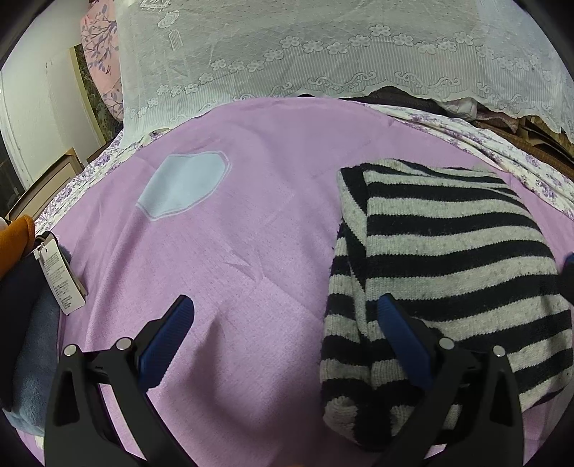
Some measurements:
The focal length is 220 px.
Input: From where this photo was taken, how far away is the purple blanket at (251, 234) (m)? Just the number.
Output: 0.190
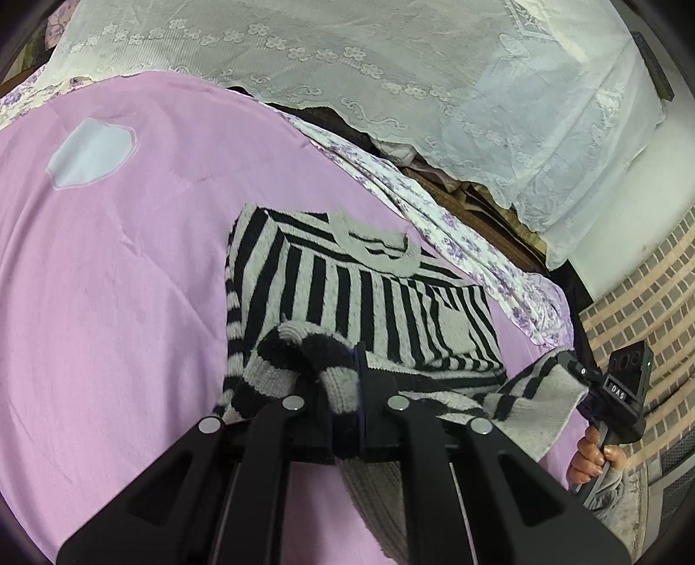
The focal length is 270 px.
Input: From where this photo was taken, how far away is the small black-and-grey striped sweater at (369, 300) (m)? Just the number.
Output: 0.276
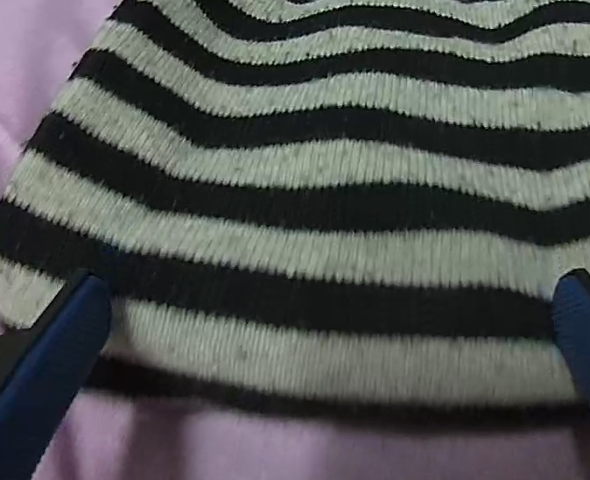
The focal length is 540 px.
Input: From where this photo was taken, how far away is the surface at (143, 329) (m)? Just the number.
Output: 0.123
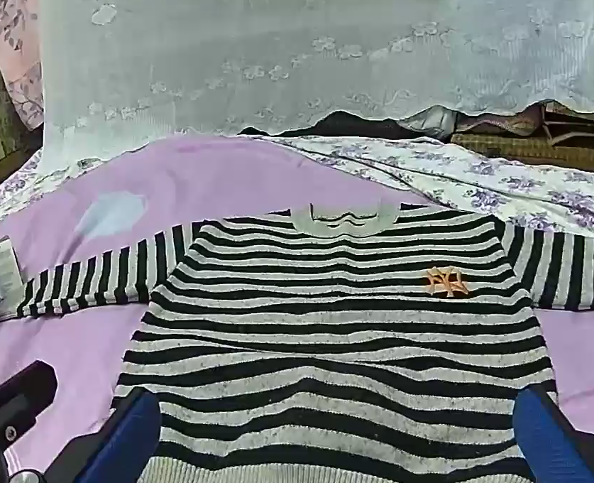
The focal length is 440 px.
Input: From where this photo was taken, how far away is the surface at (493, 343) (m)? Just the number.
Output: 0.370
